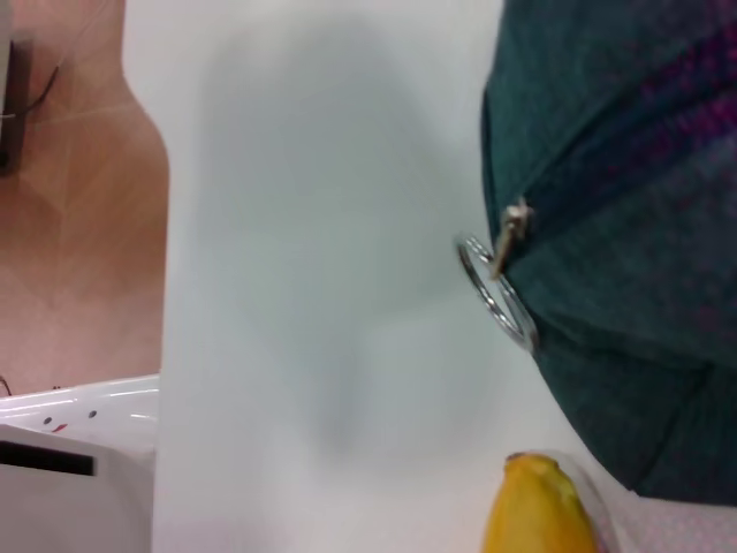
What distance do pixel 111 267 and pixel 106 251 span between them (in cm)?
3.2

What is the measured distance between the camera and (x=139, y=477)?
64.6cm

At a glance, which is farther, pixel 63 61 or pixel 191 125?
pixel 63 61

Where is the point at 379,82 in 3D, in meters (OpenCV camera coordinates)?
(0.001, -0.079, 0.280)

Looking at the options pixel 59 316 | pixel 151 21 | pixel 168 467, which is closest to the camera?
pixel 168 467

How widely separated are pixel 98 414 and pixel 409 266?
61.9 centimetres

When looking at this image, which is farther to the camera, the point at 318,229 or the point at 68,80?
the point at 68,80

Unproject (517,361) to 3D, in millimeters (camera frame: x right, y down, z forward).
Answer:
(48, 28, 238)

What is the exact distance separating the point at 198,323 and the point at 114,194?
1045 mm

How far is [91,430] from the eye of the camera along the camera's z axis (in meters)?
0.757

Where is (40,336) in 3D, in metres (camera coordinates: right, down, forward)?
(-0.556, 0.097, 1.168)

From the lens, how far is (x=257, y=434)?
24.5 centimetres

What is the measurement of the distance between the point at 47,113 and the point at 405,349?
1.267 m

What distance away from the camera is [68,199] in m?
1.235

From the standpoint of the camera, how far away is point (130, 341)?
3.706 ft

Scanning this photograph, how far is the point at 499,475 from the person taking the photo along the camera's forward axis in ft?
0.747

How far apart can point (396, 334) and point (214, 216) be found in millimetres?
88

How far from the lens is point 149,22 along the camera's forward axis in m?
0.309

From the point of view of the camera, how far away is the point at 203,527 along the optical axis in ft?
0.782

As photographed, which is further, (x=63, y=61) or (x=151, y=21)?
(x=63, y=61)

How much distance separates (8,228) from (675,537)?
4.214 ft

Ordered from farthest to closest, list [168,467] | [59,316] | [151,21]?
[59,316], [151,21], [168,467]

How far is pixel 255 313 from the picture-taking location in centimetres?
25.9
